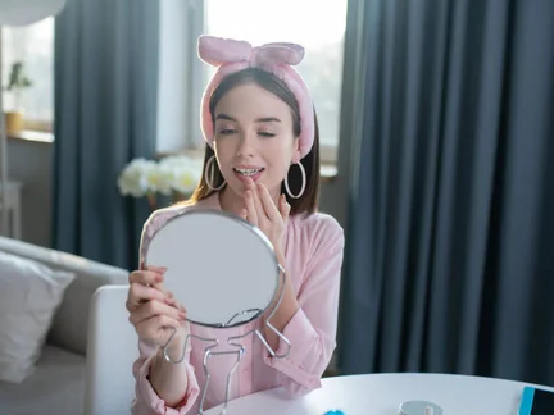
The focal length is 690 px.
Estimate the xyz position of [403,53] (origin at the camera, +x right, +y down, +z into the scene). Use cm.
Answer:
(41, -50, 224)

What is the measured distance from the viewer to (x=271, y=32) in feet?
9.62

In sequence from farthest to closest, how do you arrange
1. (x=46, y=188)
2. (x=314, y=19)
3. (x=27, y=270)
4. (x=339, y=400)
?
(x=46, y=188)
(x=314, y=19)
(x=27, y=270)
(x=339, y=400)

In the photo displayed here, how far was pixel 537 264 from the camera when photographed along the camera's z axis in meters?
2.11

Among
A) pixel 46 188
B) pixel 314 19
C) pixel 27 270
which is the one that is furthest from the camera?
pixel 46 188

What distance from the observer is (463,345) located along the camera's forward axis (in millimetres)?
2195

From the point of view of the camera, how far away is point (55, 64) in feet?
10.5

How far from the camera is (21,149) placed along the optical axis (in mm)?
3773

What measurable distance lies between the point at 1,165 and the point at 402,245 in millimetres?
1973

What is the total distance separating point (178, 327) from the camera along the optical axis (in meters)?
0.90

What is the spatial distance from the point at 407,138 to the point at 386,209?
0.26 meters

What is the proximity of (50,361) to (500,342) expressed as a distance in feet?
4.46

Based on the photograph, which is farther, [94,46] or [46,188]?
[46,188]

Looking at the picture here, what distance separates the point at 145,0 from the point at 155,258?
226cm

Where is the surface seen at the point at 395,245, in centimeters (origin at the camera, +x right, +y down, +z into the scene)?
(39, 12, 229)

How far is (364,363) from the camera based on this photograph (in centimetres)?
241

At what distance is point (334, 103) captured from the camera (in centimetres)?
285

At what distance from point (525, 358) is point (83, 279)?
137cm

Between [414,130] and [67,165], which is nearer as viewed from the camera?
[414,130]

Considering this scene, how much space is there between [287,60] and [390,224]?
4.46 feet

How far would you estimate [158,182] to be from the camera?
8.23 feet

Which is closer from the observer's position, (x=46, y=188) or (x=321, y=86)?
(x=321, y=86)

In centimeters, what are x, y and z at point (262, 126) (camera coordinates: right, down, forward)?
(-2, -12, 100)
